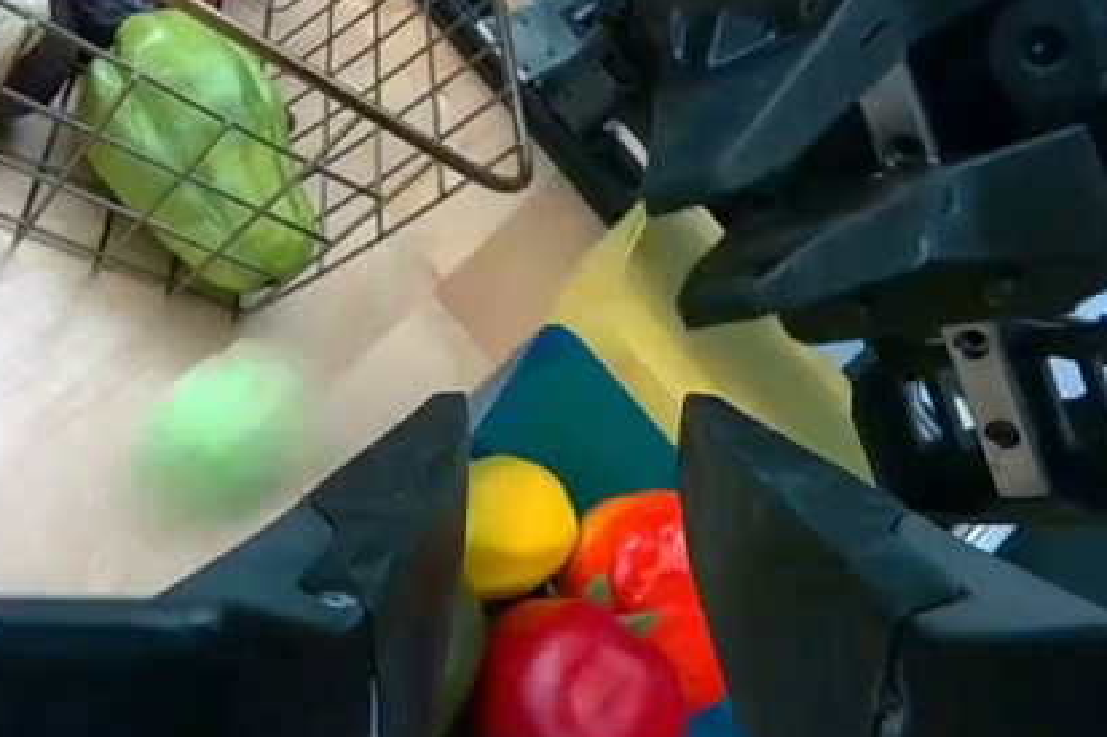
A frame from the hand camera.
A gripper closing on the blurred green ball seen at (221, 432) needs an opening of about 4.9 cm.
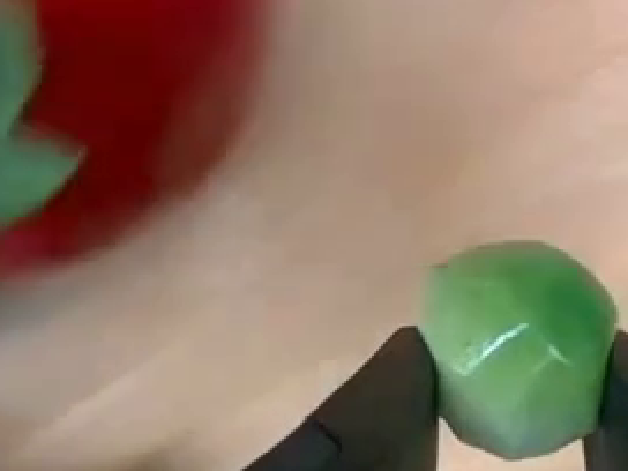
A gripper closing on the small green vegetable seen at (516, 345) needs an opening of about 2.5 cm.
